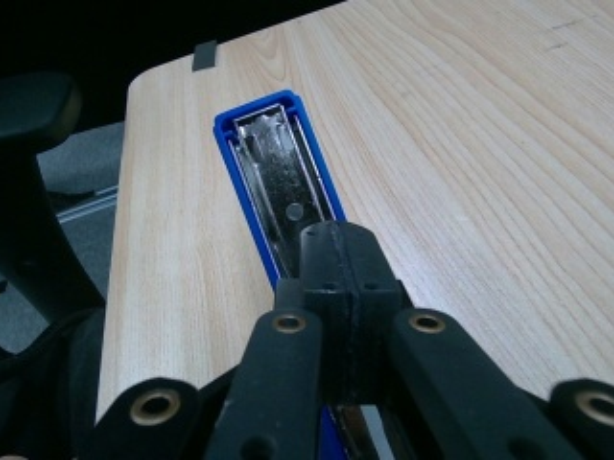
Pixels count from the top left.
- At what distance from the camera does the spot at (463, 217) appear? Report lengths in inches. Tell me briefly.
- The spot at (463, 217) is at a depth of 7.8 in.
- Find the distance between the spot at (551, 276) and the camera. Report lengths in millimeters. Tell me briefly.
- The range from the camera to the spot at (551, 276) is 170 mm.
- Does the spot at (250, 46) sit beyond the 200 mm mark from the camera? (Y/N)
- Y.
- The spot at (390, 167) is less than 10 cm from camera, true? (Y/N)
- N.
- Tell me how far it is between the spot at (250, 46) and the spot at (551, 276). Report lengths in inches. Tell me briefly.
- The real-world distance between the spot at (250, 46) and the spot at (551, 276) is approximately 12.0 in.
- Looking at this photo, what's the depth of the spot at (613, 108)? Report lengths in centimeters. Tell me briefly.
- The camera sees the spot at (613, 108) at a depth of 22.2 cm.
